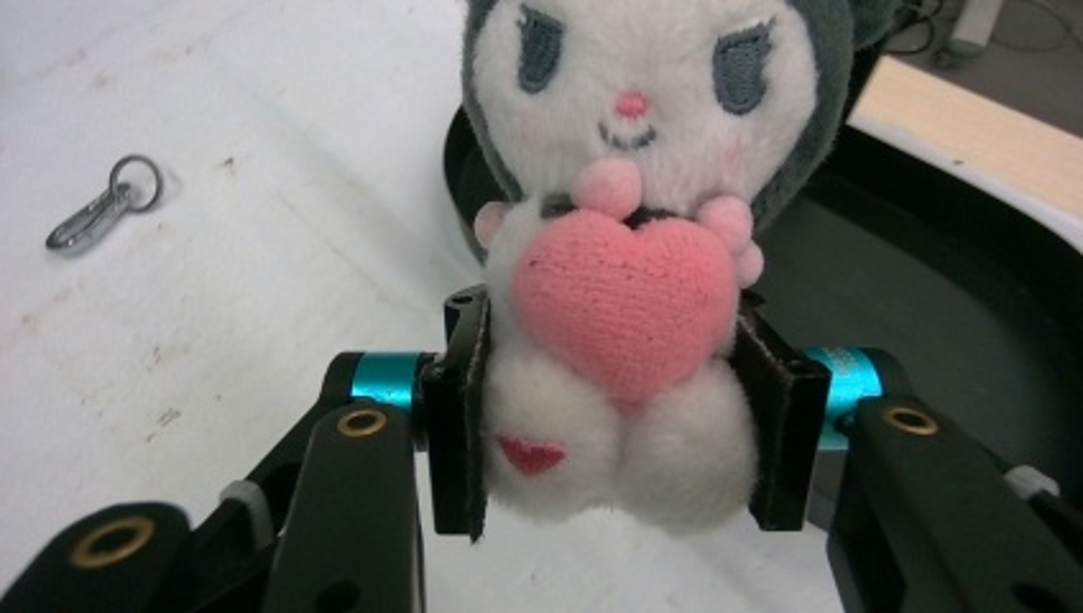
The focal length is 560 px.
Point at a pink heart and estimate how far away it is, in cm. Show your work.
Position in the image: (621, 289)
Edges: (563, 355), (693, 225)
Apparent span = √((693 − 563)² + (355 − 225)²) = 184 px
Real span ≈ 2.0 cm
Distance from the camera = focal length × real span / apparent span = 560 × 2.0 / 184 = 6.1 cm
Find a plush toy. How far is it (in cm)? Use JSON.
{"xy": [655, 108], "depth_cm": 6.3}
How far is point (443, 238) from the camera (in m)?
0.271
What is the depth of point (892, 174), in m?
0.248
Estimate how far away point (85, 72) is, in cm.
35.2
